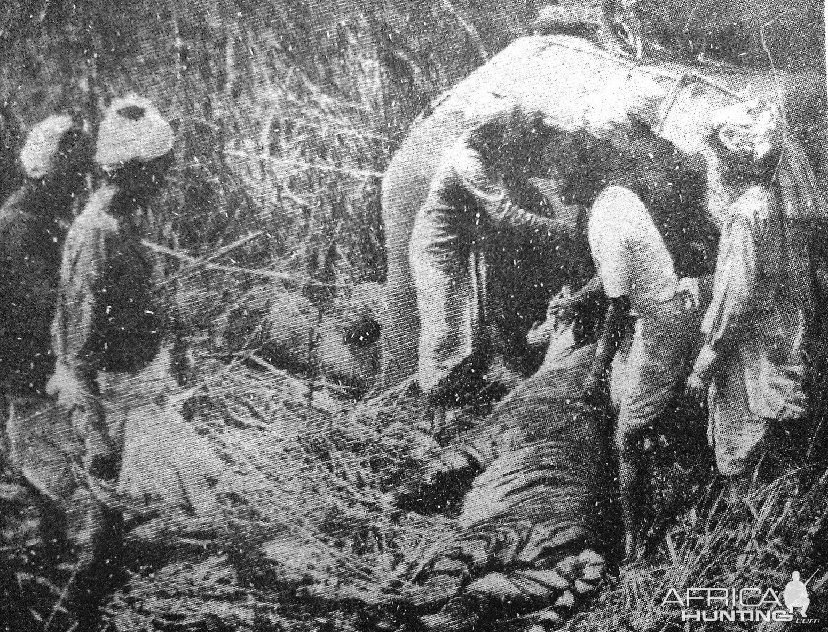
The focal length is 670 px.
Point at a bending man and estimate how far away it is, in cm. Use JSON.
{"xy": [650, 303], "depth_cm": 242.6}
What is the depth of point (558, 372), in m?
2.414
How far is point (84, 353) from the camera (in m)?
2.308
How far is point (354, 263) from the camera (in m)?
2.364
